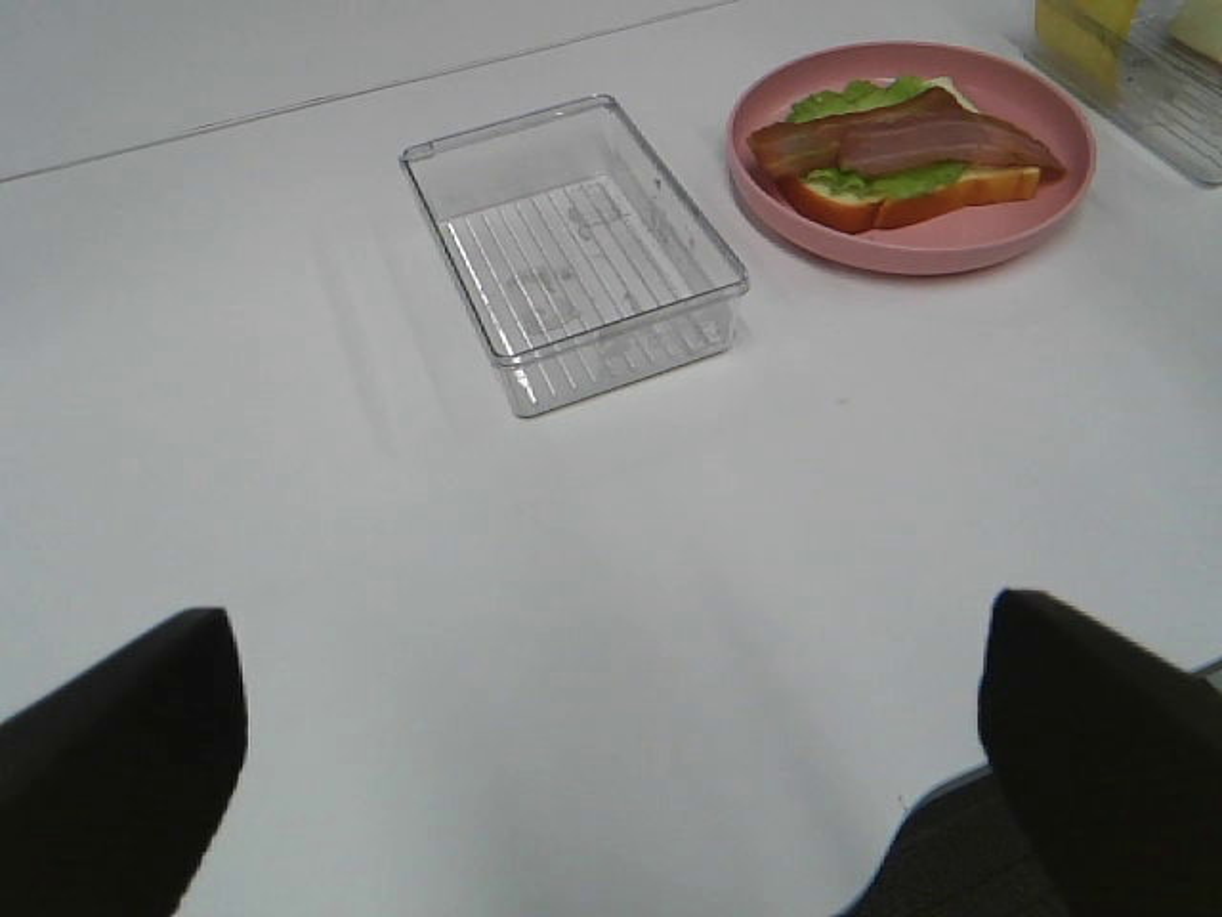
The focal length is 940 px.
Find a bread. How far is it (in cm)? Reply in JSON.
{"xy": [982, 186], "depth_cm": 54.2}
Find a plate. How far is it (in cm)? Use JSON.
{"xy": [974, 237], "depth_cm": 53.7}
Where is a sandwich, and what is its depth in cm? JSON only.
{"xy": [863, 157], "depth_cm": 54.1}
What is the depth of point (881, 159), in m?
0.540
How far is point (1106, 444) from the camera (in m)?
0.443
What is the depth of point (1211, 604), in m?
0.387
